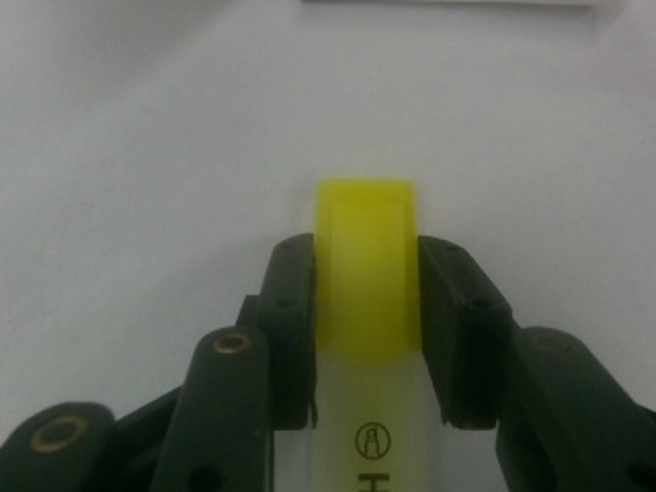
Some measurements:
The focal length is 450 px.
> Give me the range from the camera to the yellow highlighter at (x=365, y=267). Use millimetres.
85 millimetres
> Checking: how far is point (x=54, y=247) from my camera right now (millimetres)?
110 millimetres
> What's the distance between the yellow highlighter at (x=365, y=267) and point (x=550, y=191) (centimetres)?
7 centimetres
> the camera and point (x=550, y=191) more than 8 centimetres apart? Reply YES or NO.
YES
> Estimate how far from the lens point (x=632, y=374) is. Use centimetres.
11 centimetres
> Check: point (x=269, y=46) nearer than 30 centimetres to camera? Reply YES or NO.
YES
